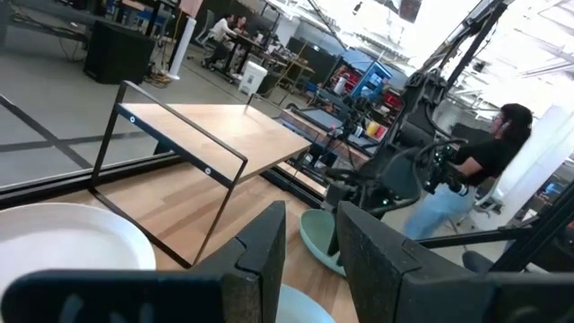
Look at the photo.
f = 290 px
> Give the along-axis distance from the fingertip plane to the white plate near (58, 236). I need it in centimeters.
19.8 cm forward.
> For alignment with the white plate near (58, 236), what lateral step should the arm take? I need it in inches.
Roughly 11.4 in left for the white plate near (58, 236).
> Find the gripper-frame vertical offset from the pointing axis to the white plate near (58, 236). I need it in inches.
In gripper coordinates, the vertical correction needed to align with the white plate near (58, 236) is 5.7 in down.
